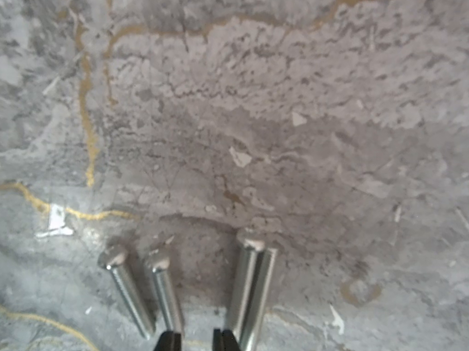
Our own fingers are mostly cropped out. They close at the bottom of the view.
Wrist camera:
The in-plane displacement between the gripper axis and the screw at <111, 261> amounts to 3 centimetres left and 2 centimetres up.
